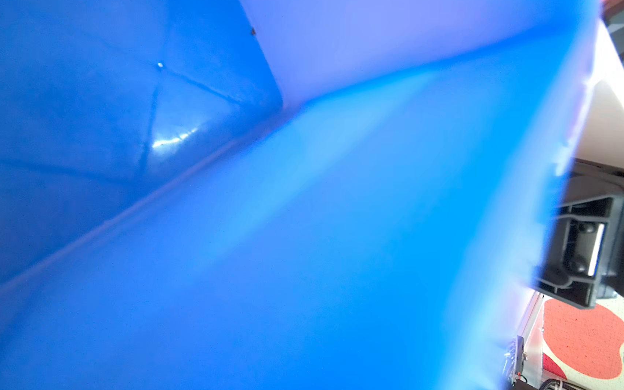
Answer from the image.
What distance separates the spot at pixel <129, 90> from the camera?
Answer: About 75 millimeters from the camera.
whats closer to the camera the spot at pixel <609, 382> or the spot at pixel <118, 168>
Answer: The spot at pixel <118, 168> sits closer.
Tell me the distance between the camera and the spot at pixel <238, 72>.
Answer: 93 millimeters.
